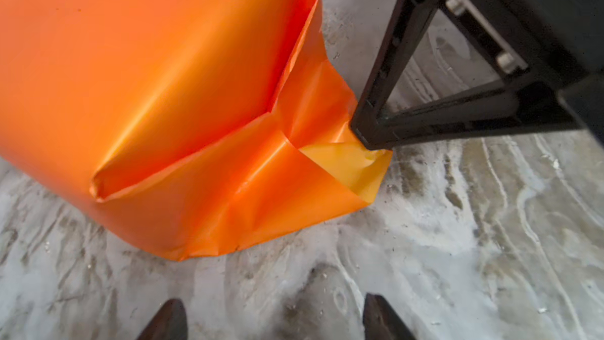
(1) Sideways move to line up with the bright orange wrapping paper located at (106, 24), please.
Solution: 64 mm left.
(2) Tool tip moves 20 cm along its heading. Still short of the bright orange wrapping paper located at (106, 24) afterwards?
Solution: No.
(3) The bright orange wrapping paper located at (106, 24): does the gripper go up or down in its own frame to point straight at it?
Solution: Up.
